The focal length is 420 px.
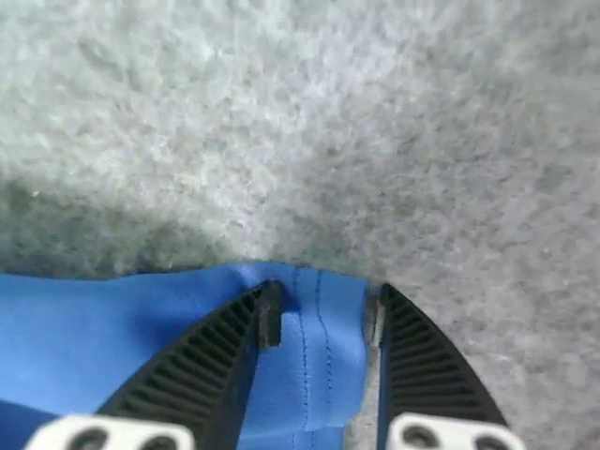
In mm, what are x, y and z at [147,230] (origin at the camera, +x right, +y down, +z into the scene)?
(-42, 1, 111)

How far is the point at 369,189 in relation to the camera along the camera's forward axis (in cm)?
10.4

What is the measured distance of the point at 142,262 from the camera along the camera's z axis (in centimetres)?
11.6

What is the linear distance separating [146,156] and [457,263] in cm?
8.4

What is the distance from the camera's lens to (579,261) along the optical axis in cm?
11.2

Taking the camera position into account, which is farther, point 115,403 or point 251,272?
point 251,272

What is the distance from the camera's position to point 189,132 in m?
0.10

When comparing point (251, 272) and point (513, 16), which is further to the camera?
point (251, 272)

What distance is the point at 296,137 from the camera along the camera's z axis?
0.322ft

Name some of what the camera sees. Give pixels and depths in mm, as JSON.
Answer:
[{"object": "blue shirt", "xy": [300, 348], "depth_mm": 120}]

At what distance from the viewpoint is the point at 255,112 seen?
0.10 m

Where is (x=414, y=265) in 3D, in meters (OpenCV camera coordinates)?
(0.029, 0.011, 0.114)

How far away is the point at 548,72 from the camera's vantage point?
9.0 cm

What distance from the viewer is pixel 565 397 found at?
0.14 m

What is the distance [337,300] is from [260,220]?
0.03 metres

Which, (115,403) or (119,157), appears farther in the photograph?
(119,157)

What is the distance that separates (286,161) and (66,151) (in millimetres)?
53

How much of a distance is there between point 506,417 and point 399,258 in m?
0.07
